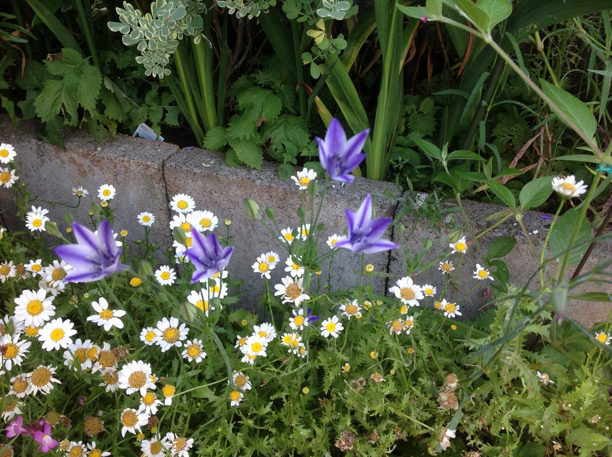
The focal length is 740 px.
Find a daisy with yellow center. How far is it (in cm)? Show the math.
Position in the image: (106, 315)
Edges: (91, 305), (122, 325)
Size in the image = √((122 - 91)² + (325 - 305)²) = 37 px
Actual size ≈ 3.5 cm
Depth = focal length × actual size / size in the image = 740 × 3.5 / 37 = 70.0 cm
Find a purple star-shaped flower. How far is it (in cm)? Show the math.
Position in the image: (91, 254)
Edges: (64, 278), (114, 241)
Size in the image = √((114 - 64)² + (278 - 241)²) = 62 px
Actual size ≈ 4.6 cm
Depth = focal length × actual size / size in the image = 740 × 4.6 / 62 = 54.9 cm
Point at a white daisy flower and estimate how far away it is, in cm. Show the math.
Position in the image: (33, 307)
Edges: (15, 310), (53, 305)
Size in the image = √((53 - 15)² + (310 - 305)²) = 38 px
Actual size ≈ 3.8 cm
Depth = focal length × actual size / size in the image = 740 × 3.8 / 38 = 74.0 cm
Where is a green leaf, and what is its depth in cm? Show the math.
Position in the image: (571, 109)
Edges: (539, 79), (594, 131)
Size in the image = √((594 - 539)² + (131 - 79)²) = 76 px
Actual size ≈ 6.6 cm
Depth = focal length × actual size / size in the image = 740 × 6.6 / 76 = 64.3 cm
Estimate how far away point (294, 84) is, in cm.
94.2
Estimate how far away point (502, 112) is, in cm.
95.8
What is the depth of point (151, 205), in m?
0.973
